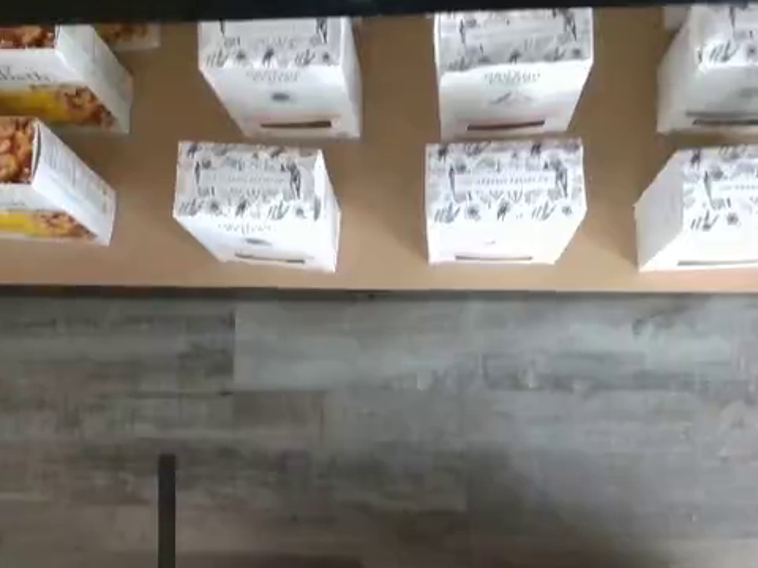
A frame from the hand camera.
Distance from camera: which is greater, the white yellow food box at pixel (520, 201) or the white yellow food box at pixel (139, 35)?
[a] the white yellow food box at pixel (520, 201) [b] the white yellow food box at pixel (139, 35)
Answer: b
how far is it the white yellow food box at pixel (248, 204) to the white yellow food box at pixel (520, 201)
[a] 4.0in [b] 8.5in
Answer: b
